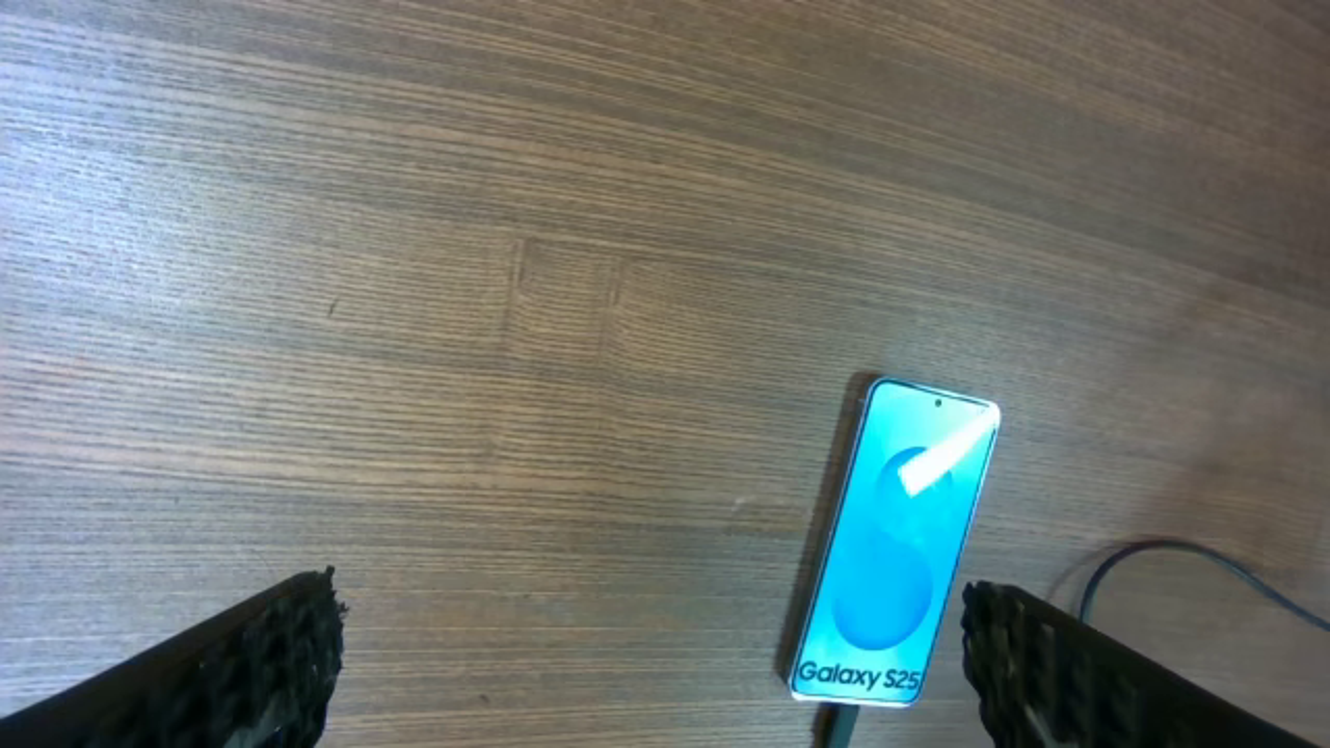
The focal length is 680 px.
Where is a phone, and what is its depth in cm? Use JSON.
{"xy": [925, 437], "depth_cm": 29.5}
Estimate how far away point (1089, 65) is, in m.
0.31
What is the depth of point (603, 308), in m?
0.26
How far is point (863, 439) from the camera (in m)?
0.29
